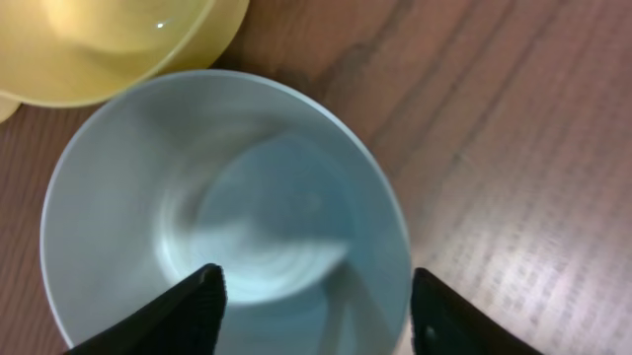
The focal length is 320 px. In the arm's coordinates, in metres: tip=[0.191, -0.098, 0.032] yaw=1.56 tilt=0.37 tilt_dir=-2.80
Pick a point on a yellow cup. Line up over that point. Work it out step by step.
Yellow cup: at (84, 47)
Spot straight below the gripper: (326, 248)
Gap right in the picture ≈ -0.110 m
Gap up in the picture ≈ 0.087 m
Picture right, in the arm's axes = (cos(yaw), sin(yaw)) = (cos(1.56), sin(1.56)) = (0.011, 1.000)
Picture up, in the arm's axes = (-sin(yaw), cos(yaw)) = (-1.000, 0.011)
Move = gap right * picture right + gap up * picture up = -0.110 * (0.011, 1.000) + 0.087 * (-1.000, 0.011) = (-0.088, -0.109) m
Goal = tip + move = (0.191, -0.098) + (-0.088, -0.109) = (0.103, -0.207) m
Length of the move = sqrt((-0.088)^2 + (-0.109)^2) = 0.140 m
Lined up before the move (within 0.02 m)? 0.140 >= 0.02, so no
